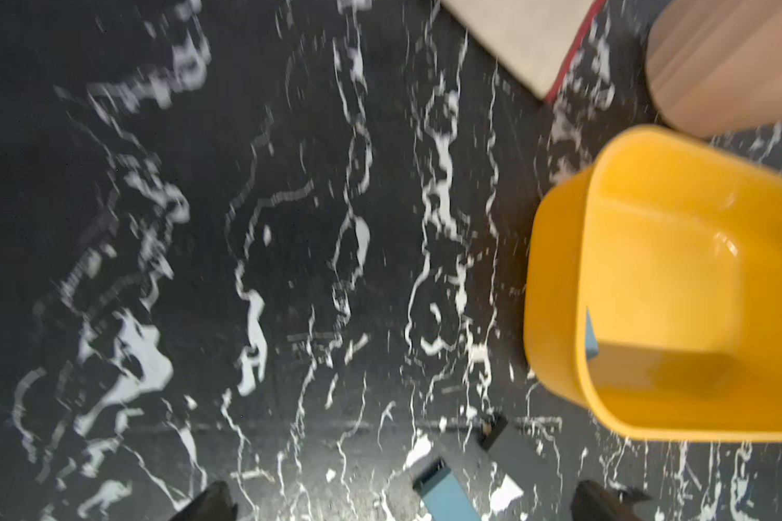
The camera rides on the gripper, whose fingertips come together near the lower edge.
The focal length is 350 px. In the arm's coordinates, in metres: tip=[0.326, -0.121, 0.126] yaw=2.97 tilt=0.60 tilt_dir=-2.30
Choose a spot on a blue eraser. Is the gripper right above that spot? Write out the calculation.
Blue eraser: at (456, 517)
Spot straight below the gripper: (339, 401)
Offset right in the image ≈ 0.070 m
Offset up in the image ≈ -0.071 m
Image right, in the arm's axes = (cos(yaw), sin(yaw)) = (cos(2.97), sin(2.97)) = (-0.985, 0.171)
Image up, in the arm's axes = (-sin(yaw), cos(yaw)) = (-0.171, -0.985)
Move = offset right * image right + offset up * image up = 0.070 * (-0.985, 0.171) + (-0.071) * (-0.171, -0.985) = (-0.057, 0.082) m
New position = tip + move = (0.326, -0.121) + (-0.057, 0.082) = (0.269, -0.039) m
Distance to move = sqrt((-0.057)^2 + 0.082^2) = 0.100 m
Lined up (within 0.02 m)? 0.100 >= 0.02, so no
